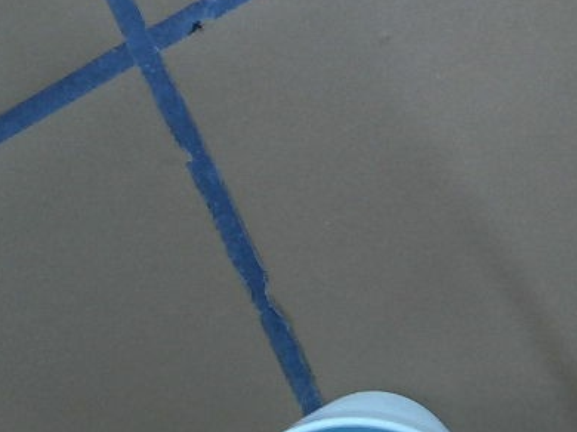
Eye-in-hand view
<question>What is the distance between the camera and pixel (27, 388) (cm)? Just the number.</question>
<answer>26.1</answer>
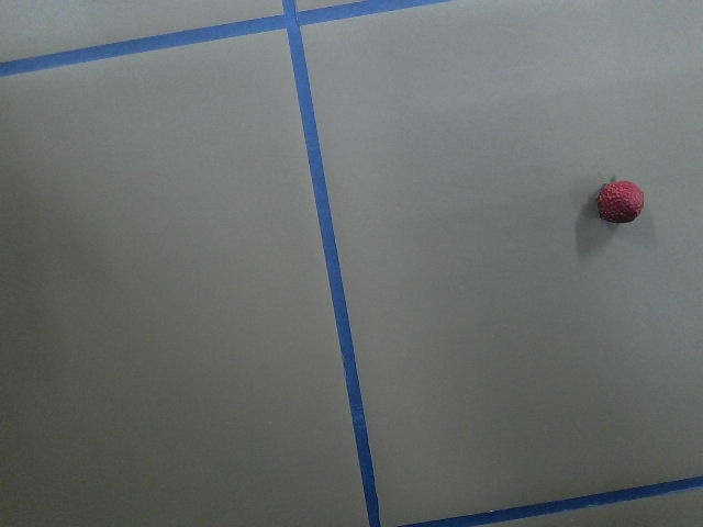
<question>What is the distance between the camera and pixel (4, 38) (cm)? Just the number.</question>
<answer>36.7</answer>
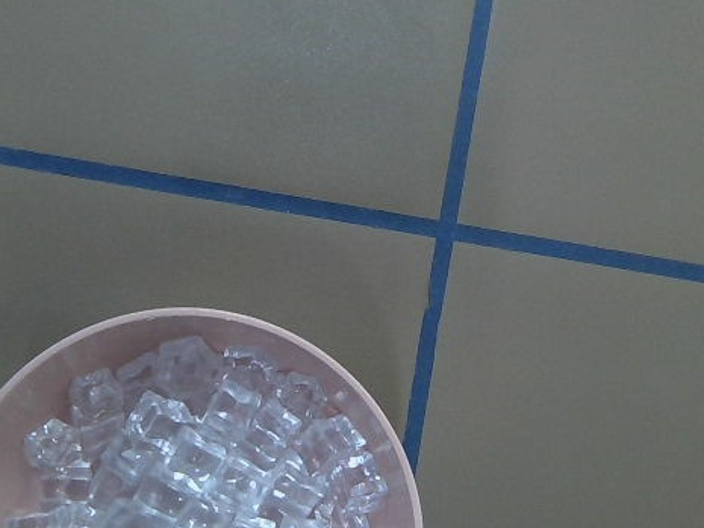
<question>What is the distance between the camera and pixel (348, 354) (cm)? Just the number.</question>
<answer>39.3</answer>
